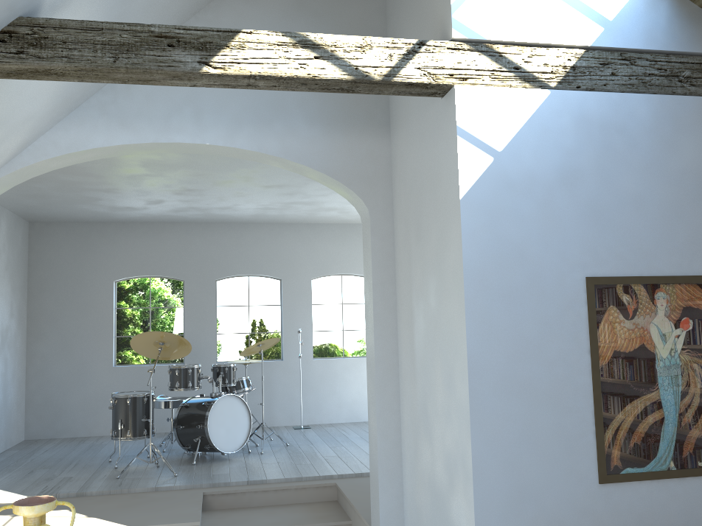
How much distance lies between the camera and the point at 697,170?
3.62 metres

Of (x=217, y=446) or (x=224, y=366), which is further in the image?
(x=224, y=366)

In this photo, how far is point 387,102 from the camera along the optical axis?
466 centimetres

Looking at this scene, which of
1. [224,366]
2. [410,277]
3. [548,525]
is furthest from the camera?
[224,366]

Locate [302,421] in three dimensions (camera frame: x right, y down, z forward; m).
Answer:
(-0.70, 2.29, 9.39)

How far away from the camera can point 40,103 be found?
12.5 feet

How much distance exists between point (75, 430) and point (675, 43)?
8.29 meters

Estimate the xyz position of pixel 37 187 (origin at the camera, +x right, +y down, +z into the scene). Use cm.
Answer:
(-333, -80, 692)

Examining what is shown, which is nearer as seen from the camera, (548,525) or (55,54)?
(55,54)

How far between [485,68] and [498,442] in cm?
192

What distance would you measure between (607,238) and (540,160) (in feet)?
1.78

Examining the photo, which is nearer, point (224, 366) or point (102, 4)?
point (102, 4)

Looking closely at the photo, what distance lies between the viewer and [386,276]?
14.8 feet

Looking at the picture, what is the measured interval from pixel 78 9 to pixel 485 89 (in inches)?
83.9

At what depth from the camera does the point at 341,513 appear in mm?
5481

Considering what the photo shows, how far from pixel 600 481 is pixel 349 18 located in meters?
3.40

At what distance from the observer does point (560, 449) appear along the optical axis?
129 inches

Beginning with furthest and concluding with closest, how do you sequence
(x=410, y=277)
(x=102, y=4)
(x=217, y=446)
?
(x=217, y=446), (x=410, y=277), (x=102, y=4)

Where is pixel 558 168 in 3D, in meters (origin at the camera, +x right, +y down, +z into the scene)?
(1.09, -0.50, 3.45)

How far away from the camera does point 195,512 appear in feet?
16.5

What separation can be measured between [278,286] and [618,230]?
6653mm

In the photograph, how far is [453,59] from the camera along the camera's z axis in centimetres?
341

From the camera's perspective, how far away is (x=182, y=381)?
689cm
